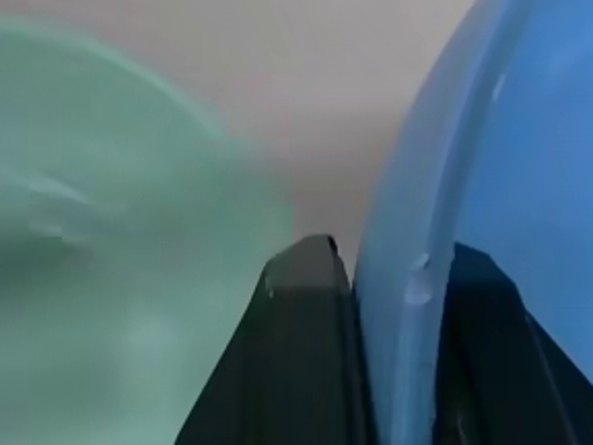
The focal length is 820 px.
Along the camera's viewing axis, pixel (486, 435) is 6.4 centimeters out.
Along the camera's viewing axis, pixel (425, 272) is 6.5 centimeters out.
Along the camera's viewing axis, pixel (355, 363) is 7.0 centimeters out.
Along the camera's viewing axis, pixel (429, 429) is 6.7 centimeters out.
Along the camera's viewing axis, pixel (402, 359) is 6.7 centimeters out.
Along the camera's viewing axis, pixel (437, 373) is 6.8 centimeters out.
